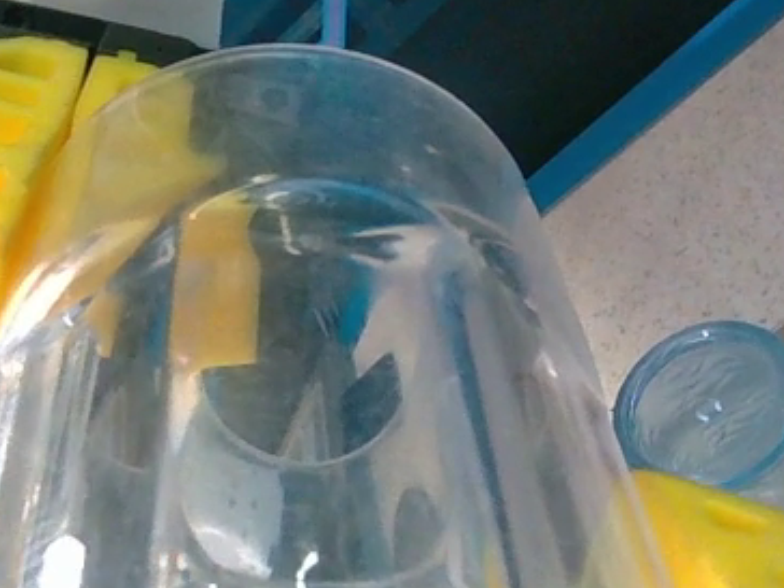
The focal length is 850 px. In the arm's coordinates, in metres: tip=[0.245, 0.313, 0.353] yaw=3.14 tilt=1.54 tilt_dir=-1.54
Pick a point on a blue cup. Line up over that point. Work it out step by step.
Blue cup: pixel (757, 421)
Where the gripper would land: (297, 526)
Error right in the image ≈ 0.034 m
Error up in the image ≈ 0.132 m
Image right, in the arm's axes = (cos(yaw), sin(yaw)) = (cos(3.14), sin(3.14)) = (-1.000, 0.002)
Image up, in the arm's axes = (-sin(yaw), cos(yaw)) = (-0.002, -1.000)
Move = error right · image right + error up · image up = 0.034 · (-1.000, 0.002) + 0.132 · (-0.002, -1.000) = (-0.034, -0.132) m
Goal = tip + move = (0.245, 0.313) + (-0.034, -0.132) = (0.211, 0.181) m
Distance to move = √((-0.034)² + (-0.132)²) = 0.136 m
Lined up before the move (within 0.02 m)? 0.136 ≥ 0.02, so no
